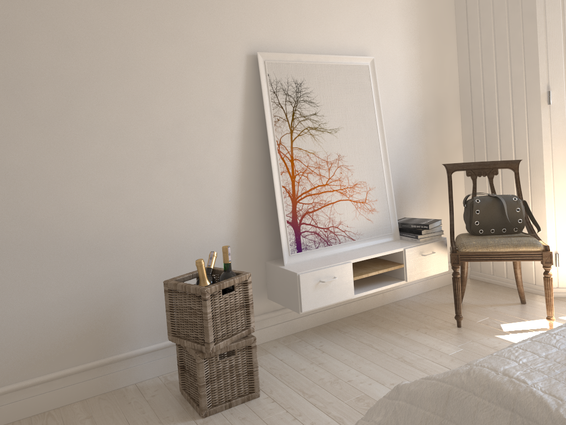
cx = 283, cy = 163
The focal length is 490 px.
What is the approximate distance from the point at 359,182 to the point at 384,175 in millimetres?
211

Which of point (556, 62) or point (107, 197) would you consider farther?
point (556, 62)

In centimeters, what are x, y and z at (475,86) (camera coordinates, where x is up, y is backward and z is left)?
(55, -347, -137)

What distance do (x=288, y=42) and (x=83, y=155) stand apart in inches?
51.0

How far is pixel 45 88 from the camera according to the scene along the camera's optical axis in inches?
84.7

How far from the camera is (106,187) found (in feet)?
7.50

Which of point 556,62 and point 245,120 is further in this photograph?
point 556,62

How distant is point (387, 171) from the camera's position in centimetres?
307

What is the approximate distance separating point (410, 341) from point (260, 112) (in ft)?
4.85

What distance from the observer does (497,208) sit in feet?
9.18

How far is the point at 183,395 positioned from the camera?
86.1 inches

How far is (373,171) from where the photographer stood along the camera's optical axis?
3012 mm

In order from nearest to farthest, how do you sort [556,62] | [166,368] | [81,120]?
[81,120] < [166,368] < [556,62]

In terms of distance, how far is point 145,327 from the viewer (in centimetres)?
238

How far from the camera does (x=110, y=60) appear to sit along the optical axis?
7.53 ft

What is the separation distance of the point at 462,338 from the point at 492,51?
1.91m

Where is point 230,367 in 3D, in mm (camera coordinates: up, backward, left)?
(-865, -2072, 224)

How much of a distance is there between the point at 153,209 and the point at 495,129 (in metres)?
2.36

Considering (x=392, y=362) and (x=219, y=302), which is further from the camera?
(x=392, y=362)

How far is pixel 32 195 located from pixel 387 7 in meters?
2.39

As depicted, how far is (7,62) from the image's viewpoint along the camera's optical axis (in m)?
2.08

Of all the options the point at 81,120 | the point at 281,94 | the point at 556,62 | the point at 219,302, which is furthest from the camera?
the point at 556,62

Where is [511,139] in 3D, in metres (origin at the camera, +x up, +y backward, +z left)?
(0.16, -3.27, -1.53)
